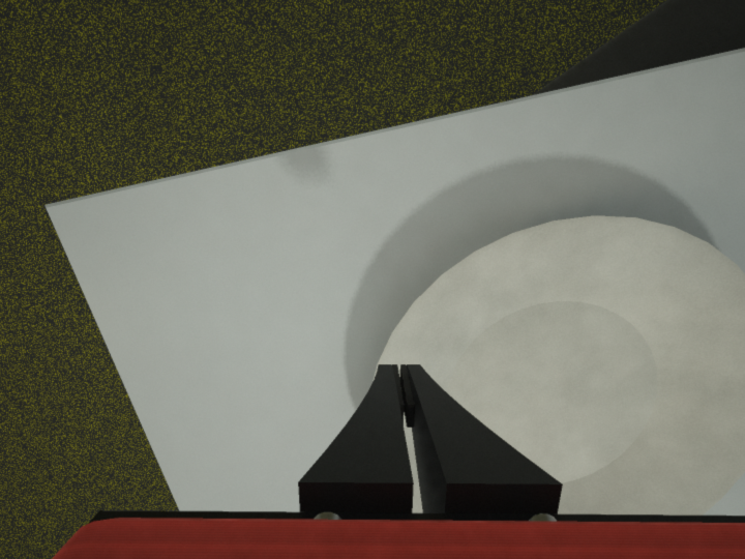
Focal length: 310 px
Operator: TCP to pixel x=248, y=435, side/vertical/depth components? Reply in plain English.
Robot: Head 8.9 centimetres to the left, 7.9 centimetres down and 6.1 centimetres forward.
Operator: Report pixel x=696, y=507's offset above or below the gripper's aim line in the gripper's frame. Reply in plain English.
Robot: Jog 11.0 centimetres down.
Operator: Estimate the left/right move needed to align the gripper with the plate at x=595, y=359. Reply in plain English.
Robot: 11.9 centimetres to the right to line up with the plate at x=595, y=359.
Operator: Along the tool's up/down axis, how far is pixel x=741, y=259 from the gripper's pointing line? Reply in plain English.
Robot: 3.5 centimetres up relative to the gripper axis.
Operator: Sideways move to line up with pixel x=741, y=259, please. Reply in plain English.
Robot: 19.1 centimetres to the right, approximately.
Operator: In gripper-forward terms, how far away is the plate at x=595, y=359 from the tips? Reply in plain English.
Robot: It's 5.6 centimetres.
Operator: left or right of the jaws: pixel x=696, y=507
Reply in plain English.
Robot: Right, I think.
